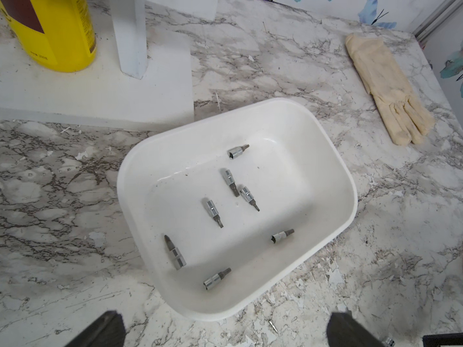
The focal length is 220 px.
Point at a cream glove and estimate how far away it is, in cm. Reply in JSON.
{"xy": [408, 120], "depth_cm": 41.8}
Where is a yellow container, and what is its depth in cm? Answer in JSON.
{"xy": [51, 25], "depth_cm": 19.8}
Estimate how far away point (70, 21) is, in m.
0.205
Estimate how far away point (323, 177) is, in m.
0.295
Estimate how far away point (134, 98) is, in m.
0.265
